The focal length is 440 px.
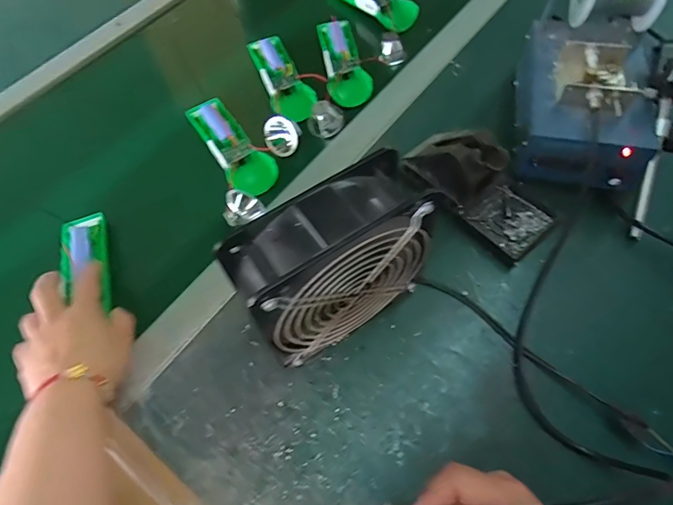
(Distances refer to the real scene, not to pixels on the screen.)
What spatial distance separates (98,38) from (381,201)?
0.535 meters

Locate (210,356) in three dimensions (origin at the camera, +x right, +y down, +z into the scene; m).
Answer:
(-0.112, 0.092, 0.389)

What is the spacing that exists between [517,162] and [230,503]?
0.396m

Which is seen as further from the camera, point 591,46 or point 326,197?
point 591,46

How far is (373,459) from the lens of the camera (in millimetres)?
342

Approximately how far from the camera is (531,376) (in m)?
0.364

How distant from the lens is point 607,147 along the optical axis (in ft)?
1.283

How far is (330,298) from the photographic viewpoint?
0.309 m

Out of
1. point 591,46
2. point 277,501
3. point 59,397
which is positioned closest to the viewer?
point 59,397

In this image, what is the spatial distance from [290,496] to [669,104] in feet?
1.513

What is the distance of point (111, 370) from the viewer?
0.341 metres

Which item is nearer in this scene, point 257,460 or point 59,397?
point 59,397

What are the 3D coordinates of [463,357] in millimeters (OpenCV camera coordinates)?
(110, 91, 380)

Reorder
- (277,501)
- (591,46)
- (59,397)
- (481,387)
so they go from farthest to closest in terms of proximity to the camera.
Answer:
(591,46) > (481,387) > (277,501) > (59,397)

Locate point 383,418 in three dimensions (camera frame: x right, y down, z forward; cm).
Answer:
(3.8, 13.5, 35.7)

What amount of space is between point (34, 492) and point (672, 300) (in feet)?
1.613

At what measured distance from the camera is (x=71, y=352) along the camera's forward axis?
1.071ft

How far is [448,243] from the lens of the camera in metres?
0.429

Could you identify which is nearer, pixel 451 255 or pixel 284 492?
pixel 284 492

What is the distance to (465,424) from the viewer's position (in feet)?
1.156

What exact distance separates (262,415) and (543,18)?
464mm

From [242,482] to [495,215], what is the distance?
329 millimetres

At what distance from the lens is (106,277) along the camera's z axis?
0.422 m
